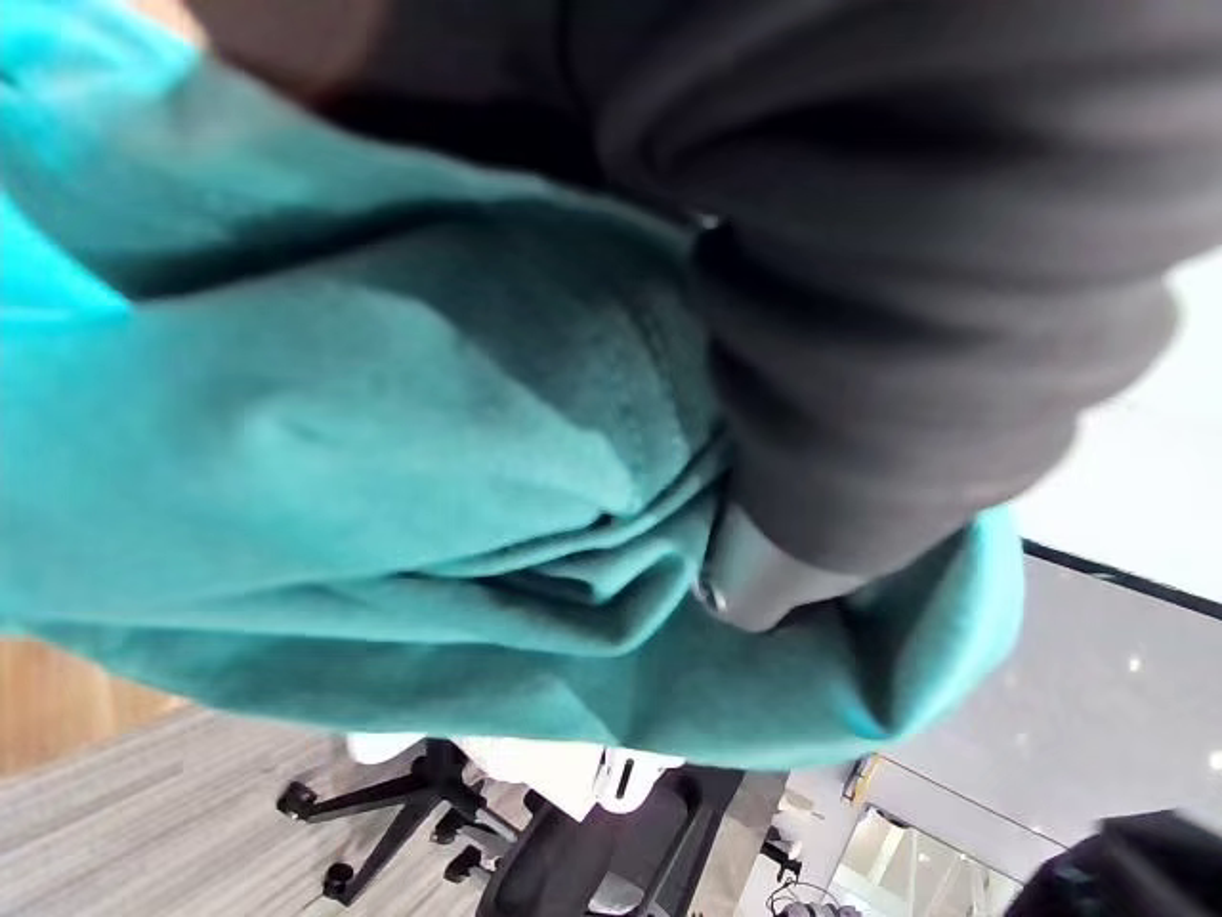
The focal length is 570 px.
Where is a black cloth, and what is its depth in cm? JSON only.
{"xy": [951, 191], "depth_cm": 4.6}
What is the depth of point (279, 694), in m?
0.090
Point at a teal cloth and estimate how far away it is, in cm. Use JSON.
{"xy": [363, 449], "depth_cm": 7.3}
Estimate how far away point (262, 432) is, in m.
0.071
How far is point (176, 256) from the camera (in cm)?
7.2
